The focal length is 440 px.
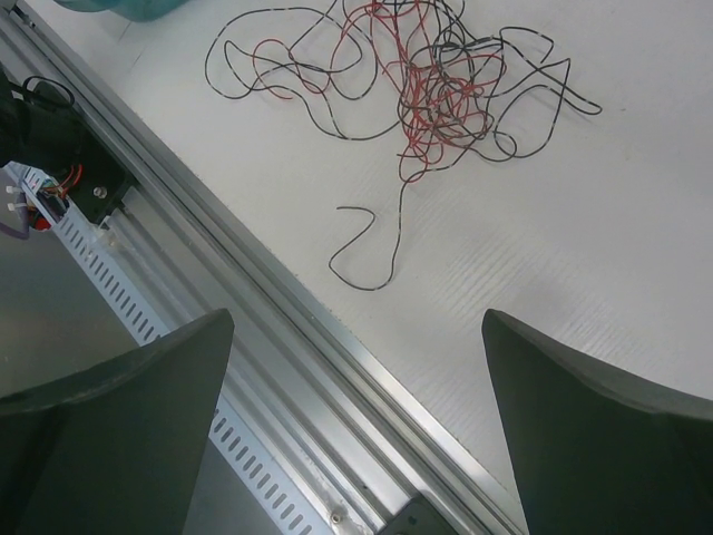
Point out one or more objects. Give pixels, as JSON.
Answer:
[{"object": "black hooked strand", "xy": [359, 235]}]

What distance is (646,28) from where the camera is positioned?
0.30 m

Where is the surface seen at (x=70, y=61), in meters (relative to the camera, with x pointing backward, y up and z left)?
(-0.513, 0.252, 0.342)

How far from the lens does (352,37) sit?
384mm

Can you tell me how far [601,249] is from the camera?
30.3 centimetres

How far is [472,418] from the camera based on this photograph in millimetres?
324

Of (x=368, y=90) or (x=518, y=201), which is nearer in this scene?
(x=518, y=201)

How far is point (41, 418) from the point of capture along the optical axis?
0.06 m

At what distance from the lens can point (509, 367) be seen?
126mm

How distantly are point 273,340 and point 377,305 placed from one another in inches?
3.99

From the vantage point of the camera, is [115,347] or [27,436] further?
[115,347]

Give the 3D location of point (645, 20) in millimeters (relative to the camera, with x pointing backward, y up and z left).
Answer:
(-306, 179, -204)

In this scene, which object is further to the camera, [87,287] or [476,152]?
[87,287]

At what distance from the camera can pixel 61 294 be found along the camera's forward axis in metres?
0.48

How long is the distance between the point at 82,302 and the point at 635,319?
521 mm

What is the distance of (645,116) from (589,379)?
294 millimetres

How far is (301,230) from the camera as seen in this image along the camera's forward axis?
15.19 inches

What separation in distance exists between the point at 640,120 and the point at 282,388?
0.34m
